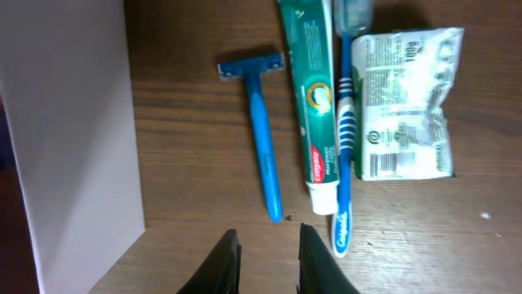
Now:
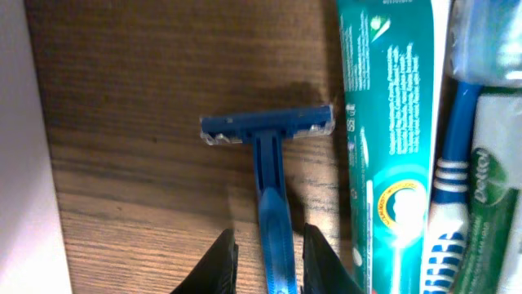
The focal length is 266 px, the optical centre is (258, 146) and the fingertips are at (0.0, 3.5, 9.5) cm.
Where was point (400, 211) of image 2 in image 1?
[318, 98]
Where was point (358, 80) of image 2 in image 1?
[292, 38]
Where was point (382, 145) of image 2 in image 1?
[306, 67]
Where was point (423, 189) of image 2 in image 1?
[328, 87]
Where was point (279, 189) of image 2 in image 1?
[260, 94]
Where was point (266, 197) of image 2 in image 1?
[254, 97]
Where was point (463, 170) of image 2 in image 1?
[349, 81]
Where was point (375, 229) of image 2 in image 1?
[307, 110]
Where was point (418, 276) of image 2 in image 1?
[333, 134]
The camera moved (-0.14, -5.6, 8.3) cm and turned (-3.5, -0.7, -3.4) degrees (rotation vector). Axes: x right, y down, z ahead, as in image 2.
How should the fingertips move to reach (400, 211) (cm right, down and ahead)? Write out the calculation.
In image 1: (318, 98)
Lens distortion: small
Corrected for the turn = (318, 98) rotated by (3.5, 0.7, 3.4) degrees = (325, 85)
Disparity in y = 85 - 211 = -126 px
Pixels from centre = 85 - 146 = -61 px
Depth = (focal length * move down - pixels from centre * move ahead) / disparity = (266 * (-5.6) - (-61) * 8.3) / (-126) = (-1489.6 - (-506.3)) / (-126) = -983.3 / (-126) = 7.8 cm
Right of the camera = (x - centre x) * depth / focal length = (400 - 258) * 7.8 / 266 = 4.2 cm
Down from the camera = (y - centre y) * depth / focal length = (211 - 146) * 7.8 / 266 = 1.9 cm
From the fingertips = (right, down, depth) - fingertips = (4.2, 1.9, 7.8) - (0.0, 3.5, 9.5) = (4.2, -1.6, -1.7) cm
Is that point where the fingertips would close? no
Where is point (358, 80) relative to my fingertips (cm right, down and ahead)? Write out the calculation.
In image 1: (292, 38)
Lens distortion: small
Corrected for the turn = (292, 38) rotated by (3.5, 0.7, 3.4) degrees = (303, 21)
Disparity in y = 21 - 80 = -59 px
Pixels from centre = 21 - 146 = -125 px
Depth = (focal length * move down - pixels from centre * move ahead) / disparity = (266 * (-5.6) - (-125) * 8.3) / (-59) = (-1489.6 - (-1037.5)) / (-59) = -452.1 / (-59) = 7.7 cm
Right of the camera = (x - centre x) * depth / focal length = (358 - 258) * 7.7 / 266 = 2.9 cm
Down from the camera = (y - centre y) * depth / focal length = (80 - 146) * 7.7 / 266 = -1.9 cm
From the fingertips = (right, down, depth) - fingertips = (2.9, -1.9, 7.7) - (0.0, 3.5, 9.5) = (2.9, -5.4, -1.8) cm
Is that point where the fingertips would close? no
